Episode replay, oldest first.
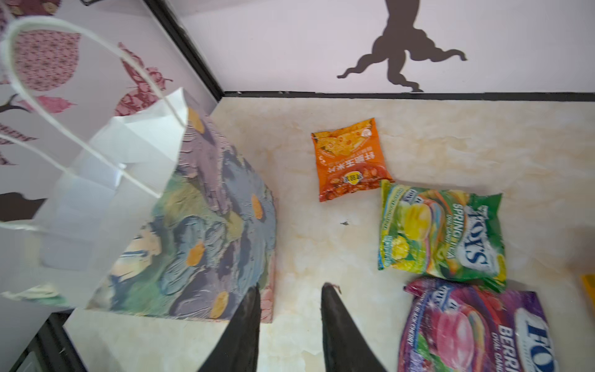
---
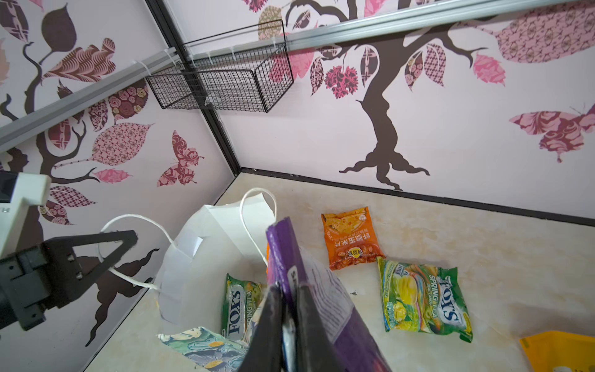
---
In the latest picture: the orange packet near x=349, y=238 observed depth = 0.535 m
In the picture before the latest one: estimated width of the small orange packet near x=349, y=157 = 0.126 m
